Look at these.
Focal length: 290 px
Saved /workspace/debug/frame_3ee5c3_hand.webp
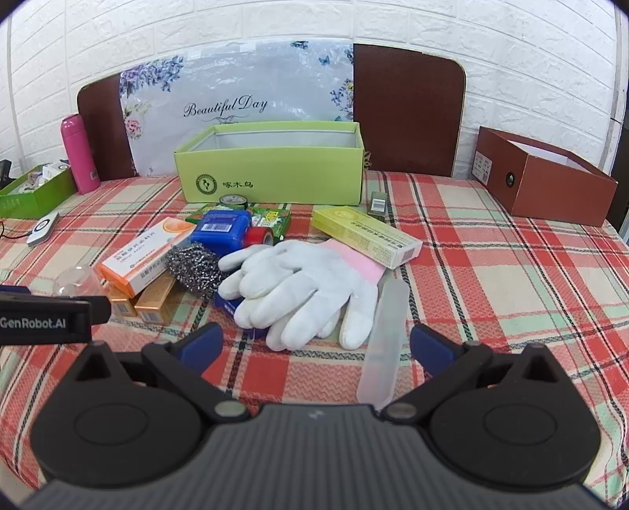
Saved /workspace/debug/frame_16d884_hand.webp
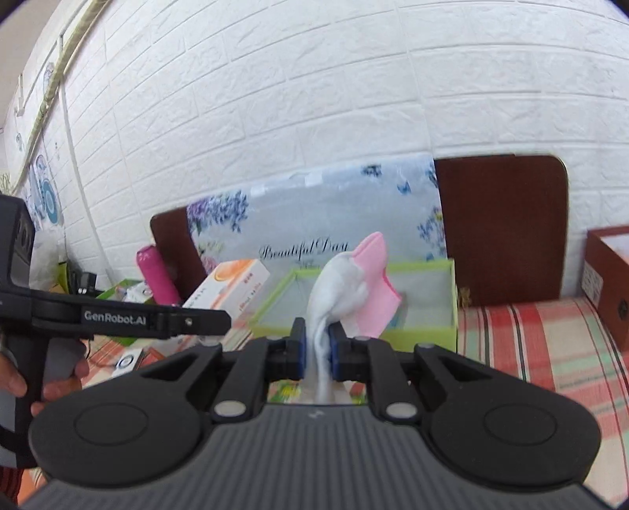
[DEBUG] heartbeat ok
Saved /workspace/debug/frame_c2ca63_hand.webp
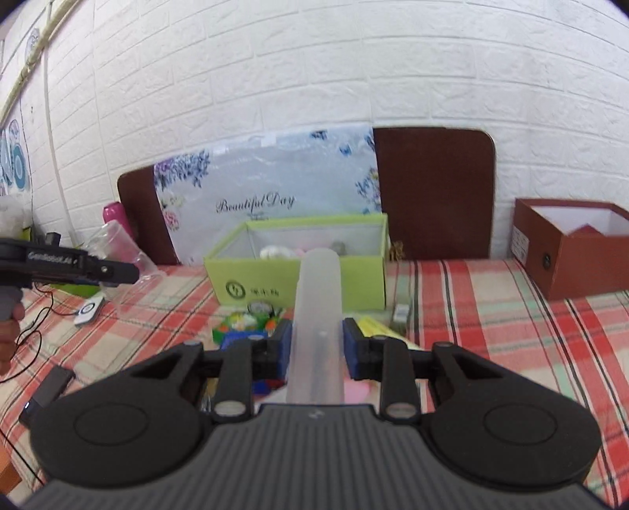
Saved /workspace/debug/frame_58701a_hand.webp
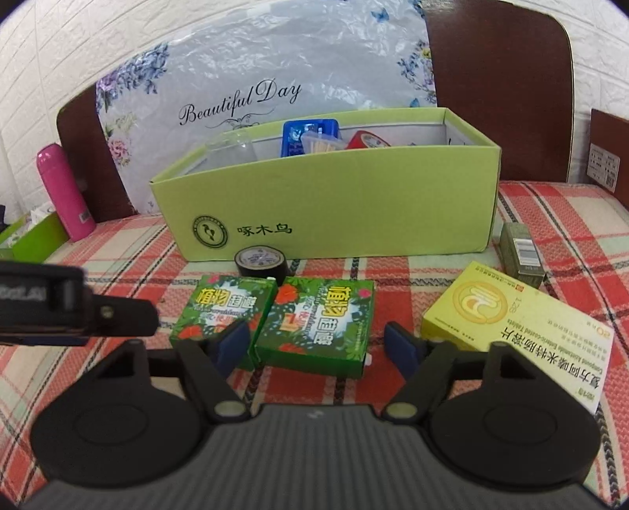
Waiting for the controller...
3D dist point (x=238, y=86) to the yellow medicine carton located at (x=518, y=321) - 36.1cm
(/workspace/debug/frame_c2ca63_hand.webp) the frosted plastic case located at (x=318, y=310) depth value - 14.3cm
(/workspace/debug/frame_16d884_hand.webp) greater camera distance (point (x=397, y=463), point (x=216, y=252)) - point (x=216, y=252)
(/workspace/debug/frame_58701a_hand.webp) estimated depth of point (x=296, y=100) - 30.6cm
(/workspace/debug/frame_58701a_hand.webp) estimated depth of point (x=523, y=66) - 22.8cm
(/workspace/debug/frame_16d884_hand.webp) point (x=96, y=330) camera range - 11.0cm
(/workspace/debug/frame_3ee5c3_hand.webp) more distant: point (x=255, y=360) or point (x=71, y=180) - point (x=71, y=180)
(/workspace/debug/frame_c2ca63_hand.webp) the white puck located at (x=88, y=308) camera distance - 47.5cm
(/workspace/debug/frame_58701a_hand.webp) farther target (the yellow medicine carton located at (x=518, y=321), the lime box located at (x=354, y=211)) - the lime box
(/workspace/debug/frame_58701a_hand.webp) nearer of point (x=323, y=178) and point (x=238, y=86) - point (x=323, y=178)
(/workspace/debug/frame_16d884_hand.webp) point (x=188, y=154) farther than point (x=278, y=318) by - 7.7cm
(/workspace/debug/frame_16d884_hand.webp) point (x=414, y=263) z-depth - 43.0cm
